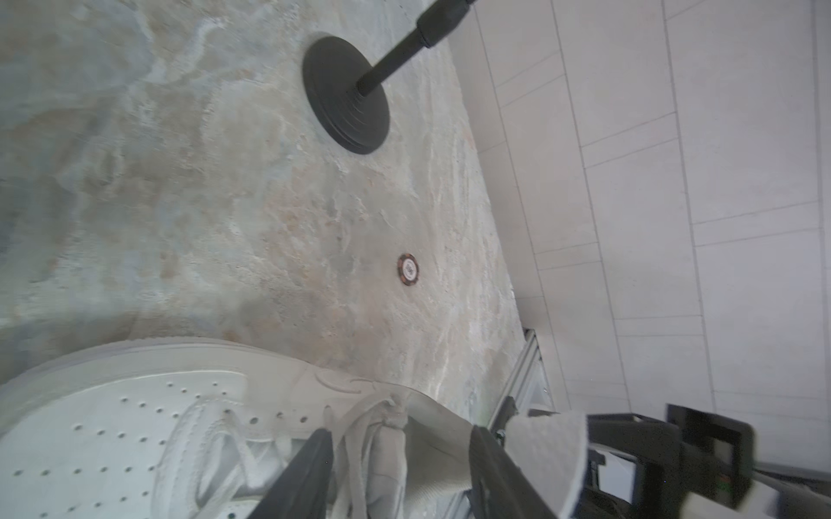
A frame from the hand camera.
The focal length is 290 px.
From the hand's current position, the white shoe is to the left.
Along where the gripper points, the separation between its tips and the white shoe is 0.03 metres.
